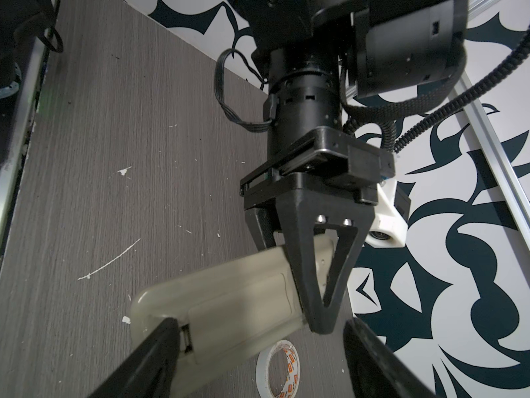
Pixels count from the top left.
Please estimate how far the remote control at pixel (221, 302) lies ahead of the gripper tips along its pointing axis. (in millimetres)

16 millimeters

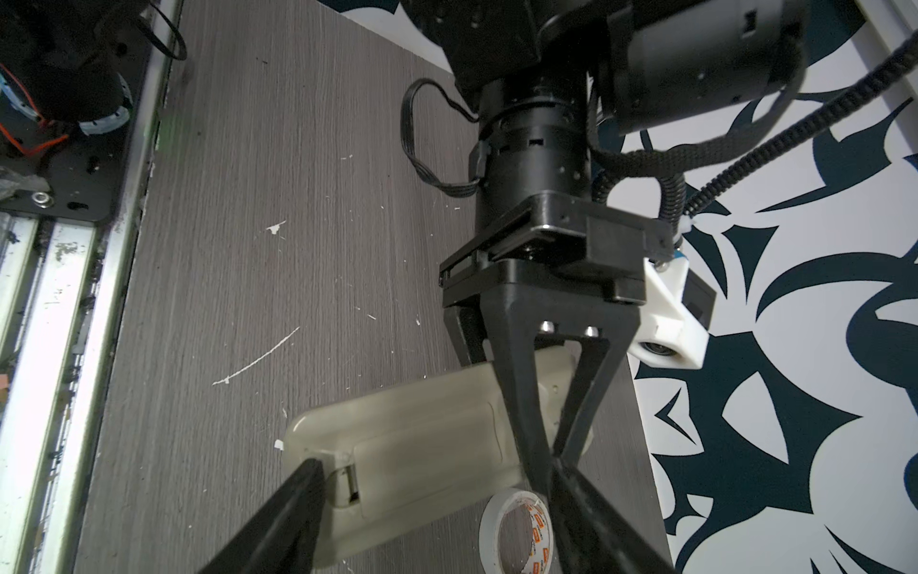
Please estimate how far the notch at pixel (348, 482) lies ahead of the gripper tips along its pointing axis. (in millimetres)

9 millimeters

